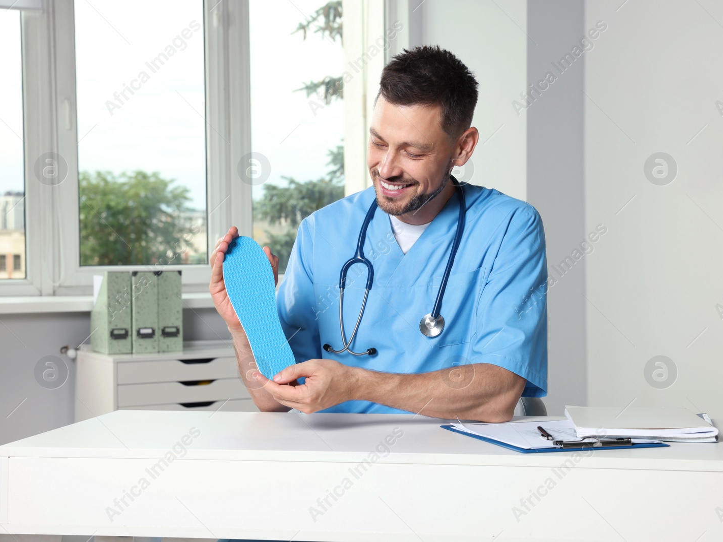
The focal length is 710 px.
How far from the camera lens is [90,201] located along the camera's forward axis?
122 inches

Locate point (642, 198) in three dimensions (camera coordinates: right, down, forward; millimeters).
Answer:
(1098, -284, 2784)

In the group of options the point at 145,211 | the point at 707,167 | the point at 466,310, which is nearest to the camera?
the point at 466,310

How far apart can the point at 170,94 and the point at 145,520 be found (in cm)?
256

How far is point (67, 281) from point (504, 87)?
6.62ft

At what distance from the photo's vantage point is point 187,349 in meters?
2.81

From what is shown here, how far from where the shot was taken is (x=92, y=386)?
8.84ft

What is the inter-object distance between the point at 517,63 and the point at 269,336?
200 cm

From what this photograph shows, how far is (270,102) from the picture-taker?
133 inches

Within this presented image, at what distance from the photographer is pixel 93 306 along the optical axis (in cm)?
280

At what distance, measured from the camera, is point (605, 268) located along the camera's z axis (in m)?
2.93

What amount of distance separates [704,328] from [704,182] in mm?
532

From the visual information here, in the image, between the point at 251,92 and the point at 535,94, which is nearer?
the point at 535,94

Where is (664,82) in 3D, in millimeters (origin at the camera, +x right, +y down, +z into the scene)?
(1154, -720, 2720)

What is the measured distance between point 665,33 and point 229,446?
2471mm

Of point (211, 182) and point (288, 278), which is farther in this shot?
point (211, 182)

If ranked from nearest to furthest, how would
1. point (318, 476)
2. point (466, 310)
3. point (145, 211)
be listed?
point (318, 476)
point (466, 310)
point (145, 211)

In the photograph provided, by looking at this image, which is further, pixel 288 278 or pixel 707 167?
pixel 707 167

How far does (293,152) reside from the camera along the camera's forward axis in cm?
343

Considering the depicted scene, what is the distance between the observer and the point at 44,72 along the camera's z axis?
300cm

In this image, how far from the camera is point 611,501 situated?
3.01 ft

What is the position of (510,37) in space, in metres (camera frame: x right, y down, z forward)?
(0.60, -0.93, 2.85)

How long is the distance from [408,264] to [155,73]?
7.13ft
